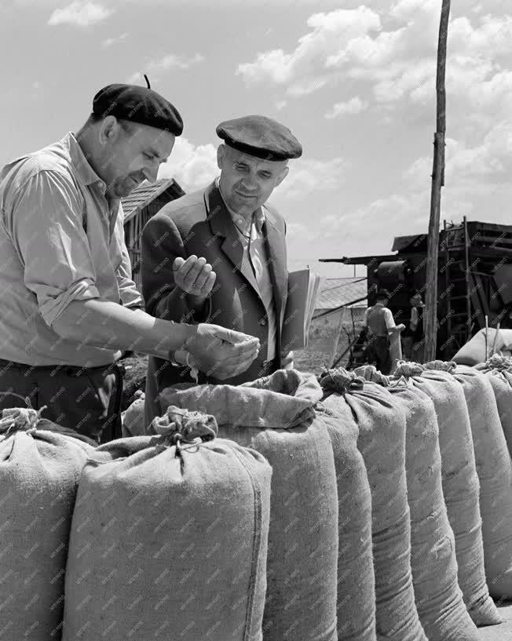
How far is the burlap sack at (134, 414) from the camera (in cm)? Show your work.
Edge pixels: (137, 391), (137, 436)
Physical span ~ 18.7 cm
Span in pixels = 436 - 391 = 45 px
Focal length ~ 790 px
Depth = focal length * physical span / span in pixels = 790 * 18.7 / 45 = 328.3 cm
